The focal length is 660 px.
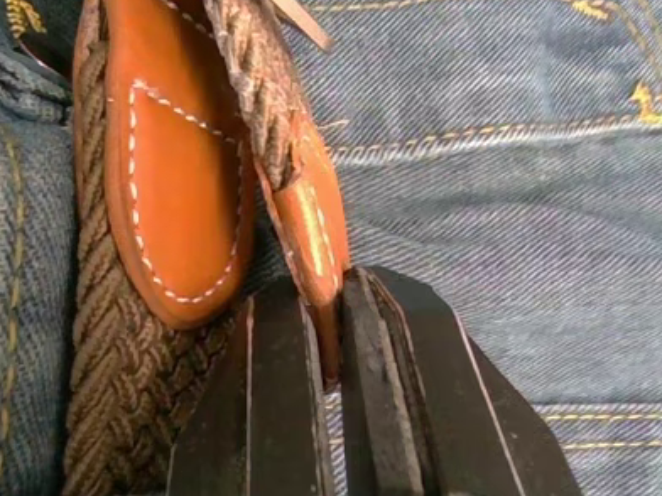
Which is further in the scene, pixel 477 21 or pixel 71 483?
pixel 477 21

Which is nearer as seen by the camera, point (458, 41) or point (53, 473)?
point (53, 473)

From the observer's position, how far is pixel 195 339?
0.295 feet

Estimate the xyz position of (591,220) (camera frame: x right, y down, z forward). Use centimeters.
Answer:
(5.2, -0.6, 13.7)

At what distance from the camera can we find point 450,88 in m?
0.132

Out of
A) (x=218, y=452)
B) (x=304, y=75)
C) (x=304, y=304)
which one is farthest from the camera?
(x=304, y=75)

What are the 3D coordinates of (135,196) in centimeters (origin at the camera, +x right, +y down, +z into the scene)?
(-2.5, -0.7, 8.5)

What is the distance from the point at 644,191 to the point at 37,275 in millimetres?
122

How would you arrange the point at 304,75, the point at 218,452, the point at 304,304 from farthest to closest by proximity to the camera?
the point at 304,75
the point at 304,304
the point at 218,452

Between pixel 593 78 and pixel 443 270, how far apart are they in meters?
0.058

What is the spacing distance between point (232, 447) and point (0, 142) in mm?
53

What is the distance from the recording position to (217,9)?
0.086m

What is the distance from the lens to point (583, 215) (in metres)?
0.137

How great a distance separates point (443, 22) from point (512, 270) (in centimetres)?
5.3

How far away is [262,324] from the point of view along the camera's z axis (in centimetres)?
7.7

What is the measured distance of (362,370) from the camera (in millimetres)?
70

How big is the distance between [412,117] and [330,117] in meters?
0.016

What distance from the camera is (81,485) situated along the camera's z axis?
0.079 meters

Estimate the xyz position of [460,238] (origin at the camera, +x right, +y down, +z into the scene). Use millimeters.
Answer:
(24, -2, 127)

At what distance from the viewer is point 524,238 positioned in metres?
0.130

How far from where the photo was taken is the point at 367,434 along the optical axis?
0.065m

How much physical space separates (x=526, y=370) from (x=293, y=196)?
6.4 cm
